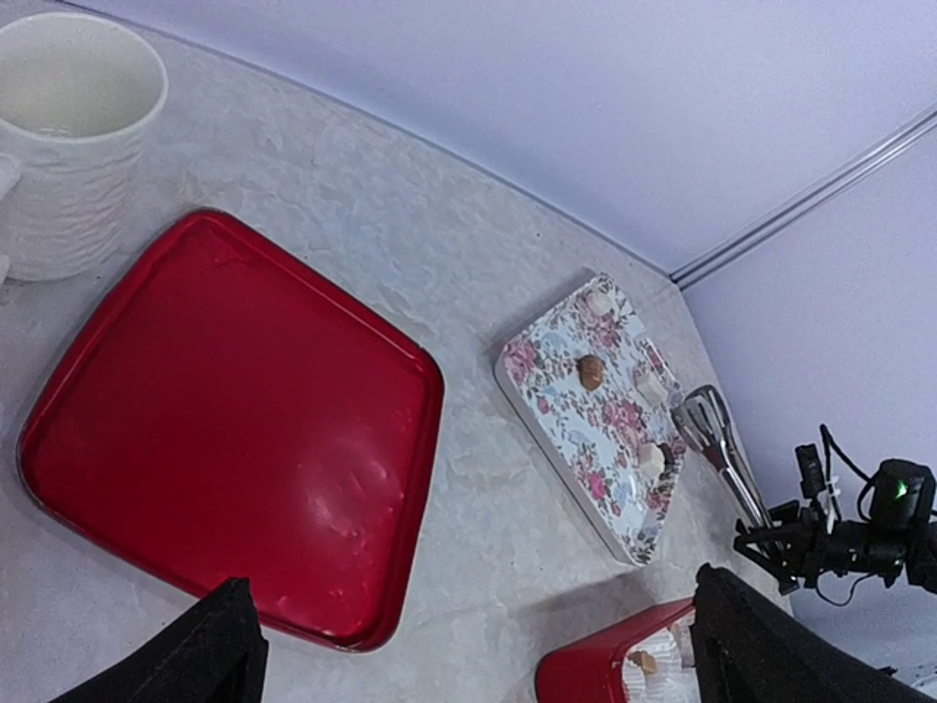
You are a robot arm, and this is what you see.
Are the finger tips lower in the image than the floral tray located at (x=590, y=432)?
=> yes
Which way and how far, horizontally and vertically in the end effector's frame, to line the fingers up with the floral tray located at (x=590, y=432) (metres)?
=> 0.103 right, 0.163 down
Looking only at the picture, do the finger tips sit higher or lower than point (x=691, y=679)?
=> higher
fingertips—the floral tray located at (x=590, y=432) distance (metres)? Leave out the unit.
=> 0.352
